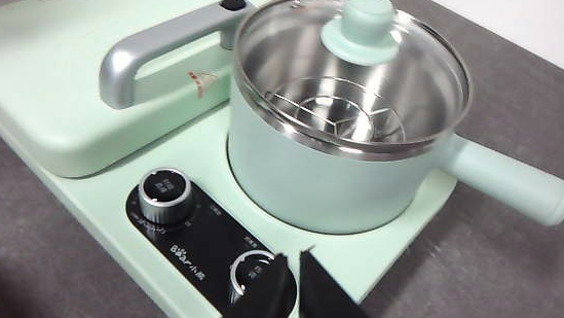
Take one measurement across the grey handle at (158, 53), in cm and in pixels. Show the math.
Real span: about 13.1 cm
Edges: (100, 87), (249, 3)
Span in pixels = sqrt((249 - 100)^2 + (87 - 3)^2) = 171 px
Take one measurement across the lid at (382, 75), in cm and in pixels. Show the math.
Real span: about 14.7 cm
Edges: (235, 75), (467, 75)
Span in pixels = 467 - 235 = 232 px
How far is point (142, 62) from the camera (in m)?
0.308
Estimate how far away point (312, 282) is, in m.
0.101
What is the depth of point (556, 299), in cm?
37.7
